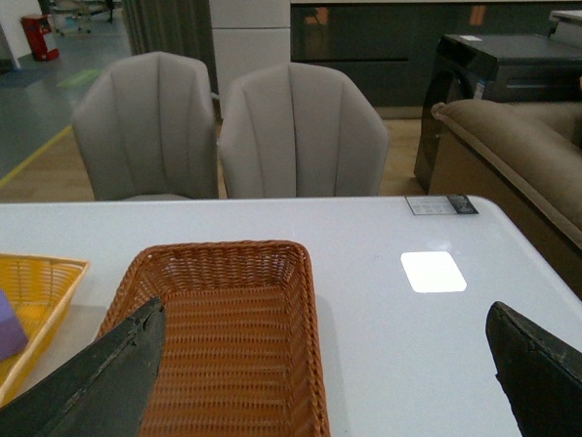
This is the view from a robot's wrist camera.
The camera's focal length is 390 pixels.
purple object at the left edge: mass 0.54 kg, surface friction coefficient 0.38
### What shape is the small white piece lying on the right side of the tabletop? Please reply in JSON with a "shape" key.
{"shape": "square"}

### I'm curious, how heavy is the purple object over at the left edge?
The purple object has a mass of 0.54 kg.

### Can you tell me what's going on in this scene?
A white table holds an empty brown basket, with part of a yellow basket at the left edge and a small white piece lying on the right. Two grey chairs stand behind the table, with cabinets in the background. Dark gripper fingers reach in from both sides.

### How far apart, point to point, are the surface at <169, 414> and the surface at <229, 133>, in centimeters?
72.1 centimetres

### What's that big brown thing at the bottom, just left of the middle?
It is an empty brown basket with a woven-looking rim.

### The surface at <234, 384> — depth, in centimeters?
43.6 centimetres

